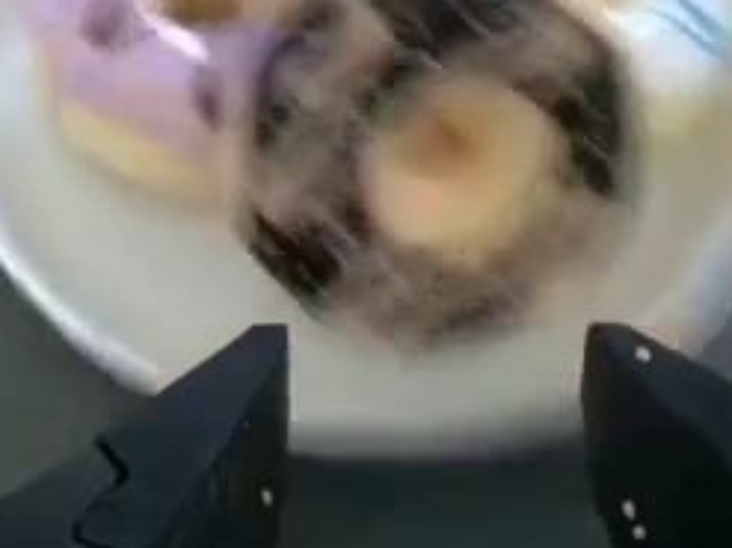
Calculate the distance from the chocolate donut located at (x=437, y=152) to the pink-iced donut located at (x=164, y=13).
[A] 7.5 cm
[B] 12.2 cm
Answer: A
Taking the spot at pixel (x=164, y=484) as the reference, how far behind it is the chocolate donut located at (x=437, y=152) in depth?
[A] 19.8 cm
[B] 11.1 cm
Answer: B
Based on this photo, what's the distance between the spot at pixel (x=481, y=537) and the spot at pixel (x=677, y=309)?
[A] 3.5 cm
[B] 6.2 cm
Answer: B
